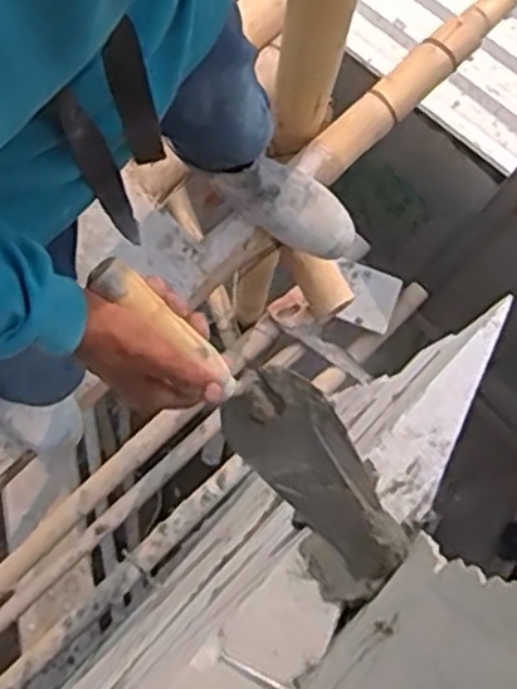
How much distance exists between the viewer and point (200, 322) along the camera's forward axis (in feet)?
2.01

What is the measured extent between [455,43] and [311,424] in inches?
35.26

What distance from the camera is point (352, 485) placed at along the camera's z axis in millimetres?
663

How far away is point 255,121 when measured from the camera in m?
0.77

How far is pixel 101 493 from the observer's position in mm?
2818

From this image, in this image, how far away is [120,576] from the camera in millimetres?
2667

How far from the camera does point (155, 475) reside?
9.214 ft

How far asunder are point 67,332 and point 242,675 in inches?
12.34

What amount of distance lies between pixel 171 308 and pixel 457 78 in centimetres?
205.8

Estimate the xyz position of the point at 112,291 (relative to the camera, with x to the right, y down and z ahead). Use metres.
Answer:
(-0.102, -0.039, 0.572)

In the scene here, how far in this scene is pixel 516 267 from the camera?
9.326ft

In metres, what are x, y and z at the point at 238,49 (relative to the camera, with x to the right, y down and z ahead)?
(-0.017, -0.255, 0.679)

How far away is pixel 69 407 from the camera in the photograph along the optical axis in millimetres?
1161

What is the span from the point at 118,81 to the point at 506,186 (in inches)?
78.52

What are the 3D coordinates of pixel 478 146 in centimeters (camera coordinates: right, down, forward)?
(64.0, -57.9, 234.7)

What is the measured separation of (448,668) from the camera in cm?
44.4
